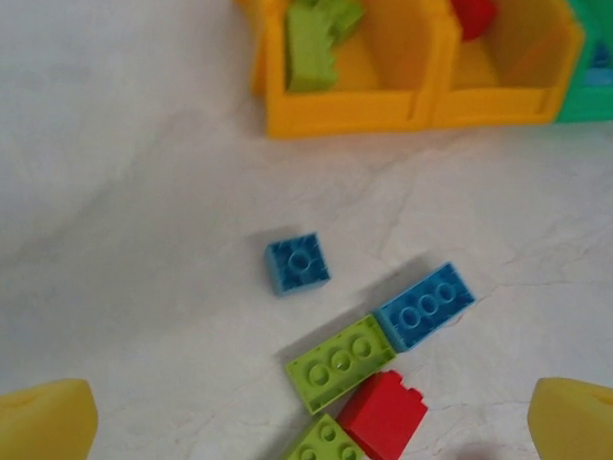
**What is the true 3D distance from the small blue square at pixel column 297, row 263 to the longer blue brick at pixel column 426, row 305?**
0.089 meters

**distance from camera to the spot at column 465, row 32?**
0.391 meters

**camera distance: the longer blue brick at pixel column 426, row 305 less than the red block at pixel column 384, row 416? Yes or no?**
no

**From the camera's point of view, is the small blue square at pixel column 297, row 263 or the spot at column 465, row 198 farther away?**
the spot at column 465, row 198

